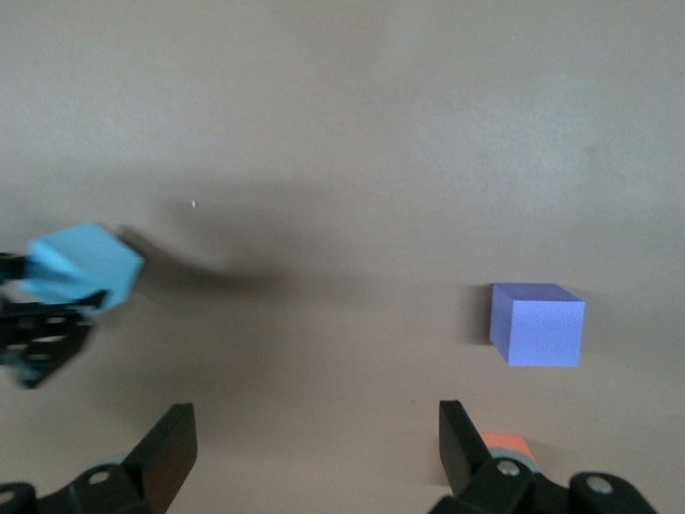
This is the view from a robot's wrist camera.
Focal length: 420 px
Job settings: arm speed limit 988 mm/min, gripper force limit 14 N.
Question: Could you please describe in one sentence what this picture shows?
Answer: Seen from a gripper camera, a few coloured blocks sit around a plain grey surface, with black gripper fingers at the bottom edge and another dark gripper holding a block at the left.

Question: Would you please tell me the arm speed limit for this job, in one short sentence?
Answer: The arm speed limit is 988 mm/min.

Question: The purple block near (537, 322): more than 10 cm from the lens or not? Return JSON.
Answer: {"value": true}

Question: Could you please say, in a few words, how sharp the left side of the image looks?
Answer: Somewhat blurred, apparently by motion.

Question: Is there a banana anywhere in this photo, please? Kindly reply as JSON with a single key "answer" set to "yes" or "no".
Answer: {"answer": "no"}

